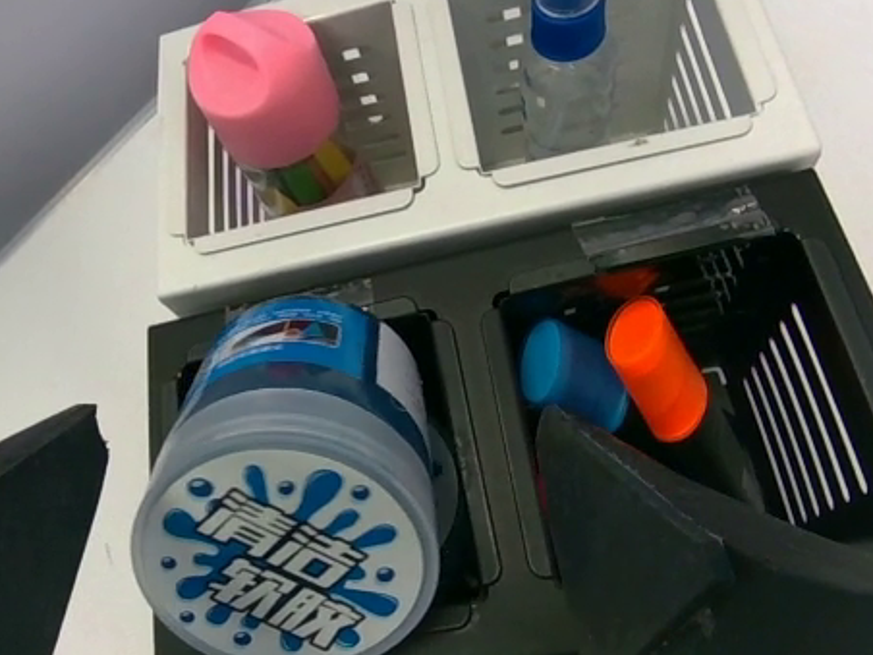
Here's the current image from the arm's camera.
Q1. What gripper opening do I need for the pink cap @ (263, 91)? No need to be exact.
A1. Approx. 4cm

